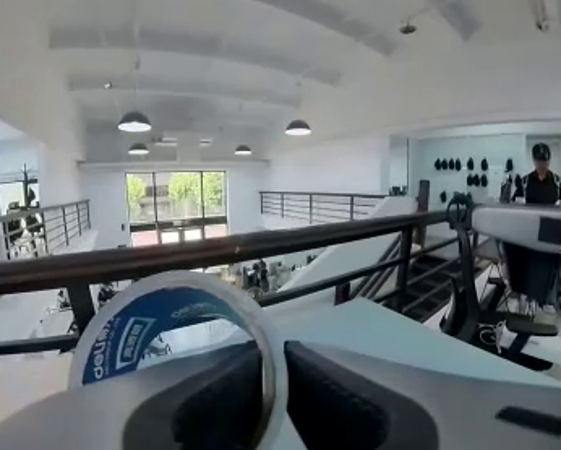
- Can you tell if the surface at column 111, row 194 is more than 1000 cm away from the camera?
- No.
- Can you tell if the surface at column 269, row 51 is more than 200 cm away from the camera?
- Yes.
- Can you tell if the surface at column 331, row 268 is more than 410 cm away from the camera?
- No.
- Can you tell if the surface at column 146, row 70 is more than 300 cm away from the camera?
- Yes.
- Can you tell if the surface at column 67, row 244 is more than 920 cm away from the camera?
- No.
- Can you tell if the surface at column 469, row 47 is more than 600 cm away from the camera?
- No.
